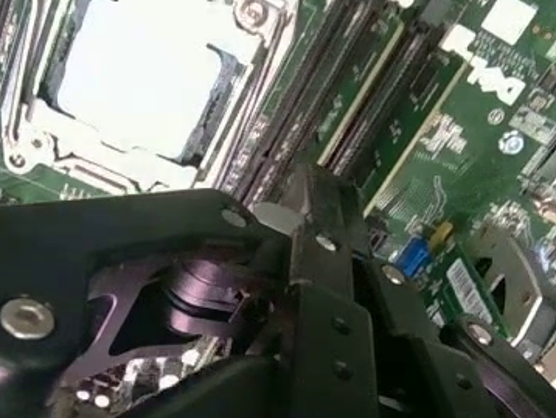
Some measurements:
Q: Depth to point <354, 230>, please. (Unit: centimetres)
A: roughly 14.4 centimetres
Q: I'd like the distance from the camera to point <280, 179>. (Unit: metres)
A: roughly 0.217 metres
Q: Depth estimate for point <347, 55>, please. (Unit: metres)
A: roughly 0.195 metres
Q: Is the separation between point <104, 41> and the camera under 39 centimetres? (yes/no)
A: yes
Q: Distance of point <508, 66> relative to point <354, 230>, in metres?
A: roughly 0.095 metres
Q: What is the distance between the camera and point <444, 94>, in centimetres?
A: roughly 17.2 centimetres
